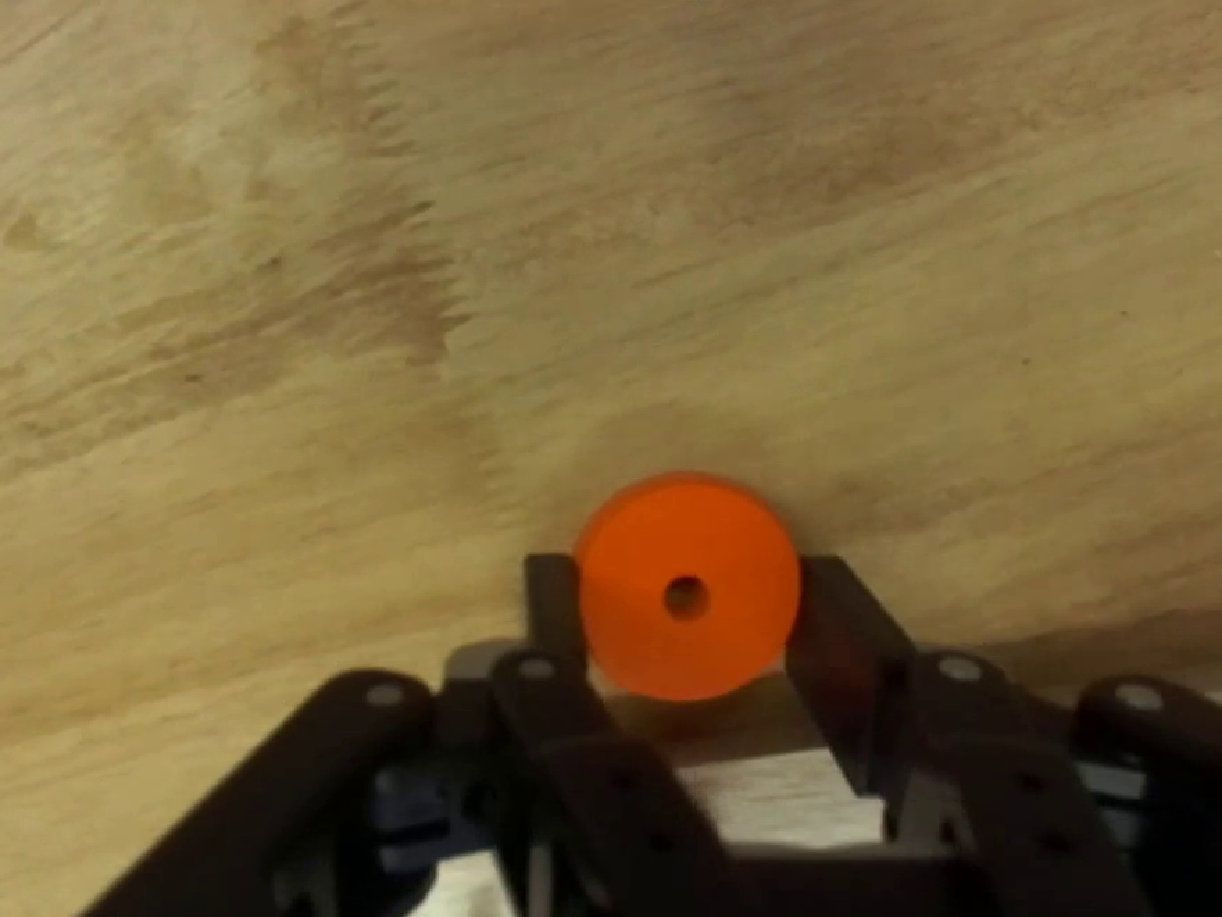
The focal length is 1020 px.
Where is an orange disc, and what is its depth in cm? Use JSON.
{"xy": [682, 550], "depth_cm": 16.4}
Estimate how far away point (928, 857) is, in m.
0.097
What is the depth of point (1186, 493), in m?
0.167
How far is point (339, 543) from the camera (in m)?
0.178
